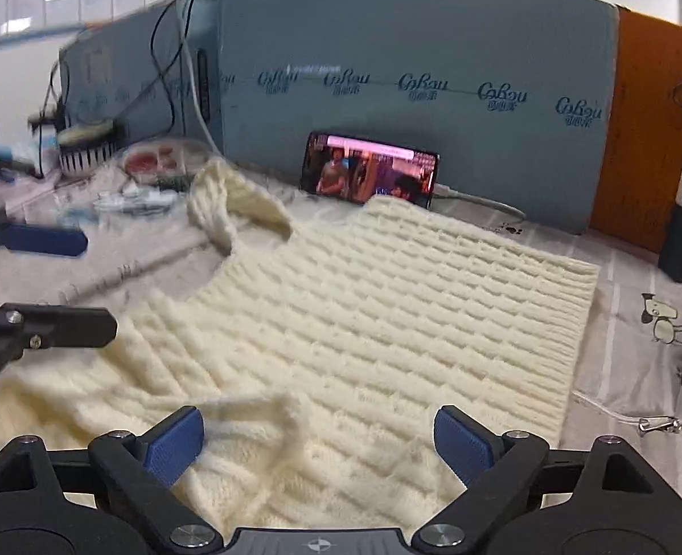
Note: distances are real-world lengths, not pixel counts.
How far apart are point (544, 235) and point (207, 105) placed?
1.601ft

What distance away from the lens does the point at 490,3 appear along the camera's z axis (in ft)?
1.181

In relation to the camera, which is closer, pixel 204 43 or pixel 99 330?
pixel 99 330

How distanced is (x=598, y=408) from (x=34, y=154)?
3.312ft

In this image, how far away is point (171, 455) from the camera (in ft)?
0.305

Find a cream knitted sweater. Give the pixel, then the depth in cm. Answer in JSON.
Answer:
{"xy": [387, 307], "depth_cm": 25.3}

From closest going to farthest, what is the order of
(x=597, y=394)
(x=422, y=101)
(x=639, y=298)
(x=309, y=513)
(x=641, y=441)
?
1. (x=309, y=513)
2. (x=641, y=441)
3. (x=597, y=394)
4. (x=639, y=298)
5. (x=422, y=101)

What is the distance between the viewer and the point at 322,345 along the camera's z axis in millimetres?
223

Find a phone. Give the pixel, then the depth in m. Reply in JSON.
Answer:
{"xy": [370, 168], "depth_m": 0.454}

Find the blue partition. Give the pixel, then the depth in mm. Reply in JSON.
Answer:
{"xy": [416, 45], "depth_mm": 407}

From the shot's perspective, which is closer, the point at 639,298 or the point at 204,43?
the point at 639,298

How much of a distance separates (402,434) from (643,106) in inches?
18.89

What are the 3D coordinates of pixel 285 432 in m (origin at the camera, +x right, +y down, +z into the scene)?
(-0.020, 0.056, 0.147)

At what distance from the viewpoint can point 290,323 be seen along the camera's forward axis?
237 millimetres

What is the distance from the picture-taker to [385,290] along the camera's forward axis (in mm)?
270

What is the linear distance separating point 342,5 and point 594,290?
1.266 ft

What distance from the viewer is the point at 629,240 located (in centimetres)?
45.5

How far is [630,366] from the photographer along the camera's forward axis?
0.220 metres

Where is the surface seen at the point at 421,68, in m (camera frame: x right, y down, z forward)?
(0.089, -0.228, 0.418)

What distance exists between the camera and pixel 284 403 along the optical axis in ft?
0.488
